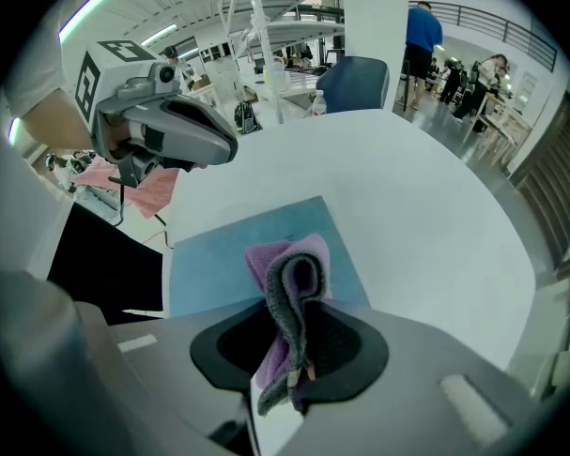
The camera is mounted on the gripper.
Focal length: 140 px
spatial distance the cloth at (289, 282) to the notebook at (223, 258) (millimetres): 100
depth to the cloth at (289, 282) (millimetres): 92
the notebook at (223, 258) distance from lens (millimetres): 157
viewer distance to the point at (331, 164) (millimetres): 209
